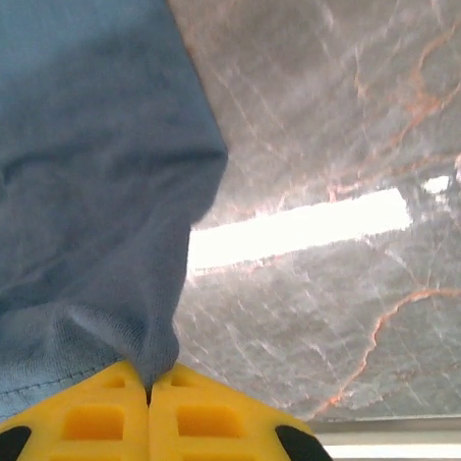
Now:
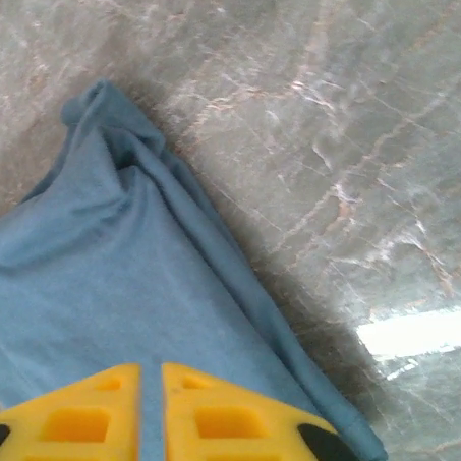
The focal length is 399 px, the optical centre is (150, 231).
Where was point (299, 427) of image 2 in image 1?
on the gripper
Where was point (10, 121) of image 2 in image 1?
out of view
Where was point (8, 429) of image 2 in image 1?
on the gripper
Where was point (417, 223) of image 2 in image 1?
out of view
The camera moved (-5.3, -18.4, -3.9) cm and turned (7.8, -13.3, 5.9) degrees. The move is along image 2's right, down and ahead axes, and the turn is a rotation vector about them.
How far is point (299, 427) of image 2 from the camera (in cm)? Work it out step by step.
In image 1: it moves with the camera, so can't triangulate
Depth by eye ≈ 6.2 cm
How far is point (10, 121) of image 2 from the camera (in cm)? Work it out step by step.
In image 1: out of view, so can't triangulate
Depth by eye ≈ 22.0 cm
